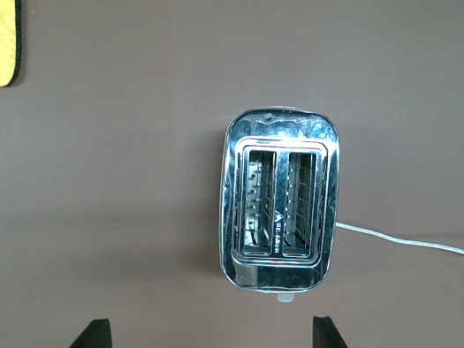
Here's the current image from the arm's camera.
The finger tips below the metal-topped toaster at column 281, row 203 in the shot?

yes

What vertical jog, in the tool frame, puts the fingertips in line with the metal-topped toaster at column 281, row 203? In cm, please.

up by 2.0

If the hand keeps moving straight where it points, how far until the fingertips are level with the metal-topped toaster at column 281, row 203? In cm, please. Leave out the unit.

29.8

